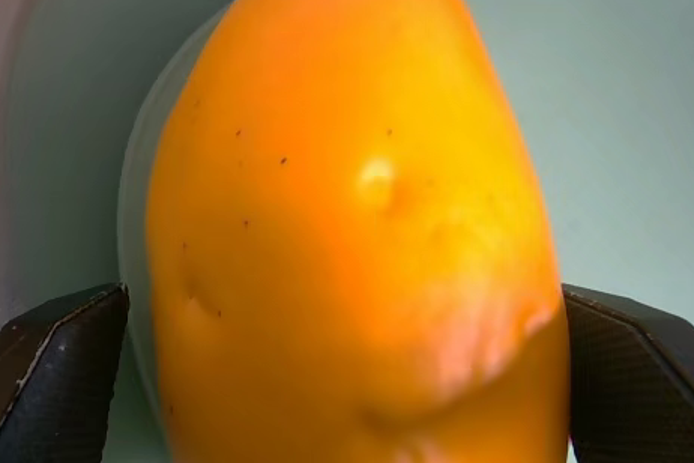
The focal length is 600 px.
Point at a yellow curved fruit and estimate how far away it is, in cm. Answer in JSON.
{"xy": [355, 262], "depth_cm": 6.5}
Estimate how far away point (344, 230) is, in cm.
6.6
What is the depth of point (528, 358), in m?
0.073
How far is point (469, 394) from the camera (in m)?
0.067
